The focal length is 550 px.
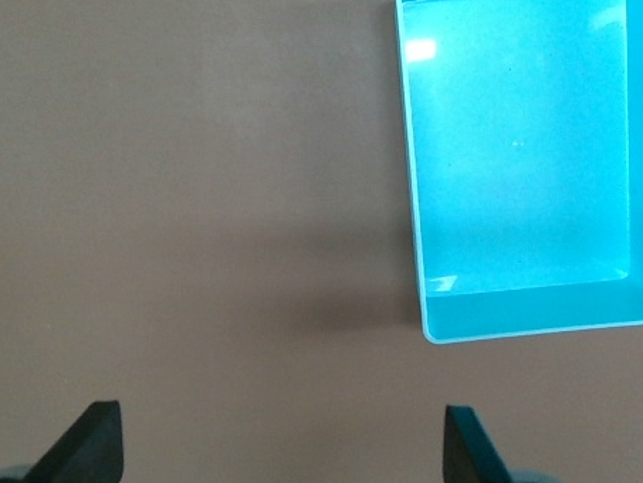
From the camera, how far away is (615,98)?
0.533 m

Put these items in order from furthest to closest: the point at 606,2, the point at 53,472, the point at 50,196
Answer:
the point at 50,196 → the point at 606,2 → the point at 53,472

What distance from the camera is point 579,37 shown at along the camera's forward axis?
20.56 inches

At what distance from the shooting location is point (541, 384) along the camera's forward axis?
593 mm

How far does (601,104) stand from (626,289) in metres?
0.185

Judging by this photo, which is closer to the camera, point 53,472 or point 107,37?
point 53,472

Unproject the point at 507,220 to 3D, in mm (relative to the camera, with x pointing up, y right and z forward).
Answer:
(21, 190, 560)

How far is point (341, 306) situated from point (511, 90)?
0.912ft

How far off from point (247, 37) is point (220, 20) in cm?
3.1

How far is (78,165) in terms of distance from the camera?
562 millimetres

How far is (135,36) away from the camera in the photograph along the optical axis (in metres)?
0.535

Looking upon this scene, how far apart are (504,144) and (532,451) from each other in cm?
33.7

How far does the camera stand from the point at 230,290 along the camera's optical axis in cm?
58.3

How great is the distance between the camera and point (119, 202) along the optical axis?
0.568 m

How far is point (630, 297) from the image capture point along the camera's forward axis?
0.526 metres

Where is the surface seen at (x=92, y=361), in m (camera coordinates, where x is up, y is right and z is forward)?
(-0.131, -0.250, 0.605)

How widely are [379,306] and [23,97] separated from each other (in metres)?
0.423

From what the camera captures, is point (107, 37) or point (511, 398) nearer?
point (107, 37)

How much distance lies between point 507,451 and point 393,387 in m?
0.147

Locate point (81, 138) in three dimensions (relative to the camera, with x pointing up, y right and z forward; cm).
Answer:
(10.5, -24.5, 55.6)

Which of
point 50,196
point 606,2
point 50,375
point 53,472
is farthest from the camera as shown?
point 50,375

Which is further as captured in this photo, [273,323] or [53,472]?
[273,323]

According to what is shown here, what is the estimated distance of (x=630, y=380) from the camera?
23.17 inches
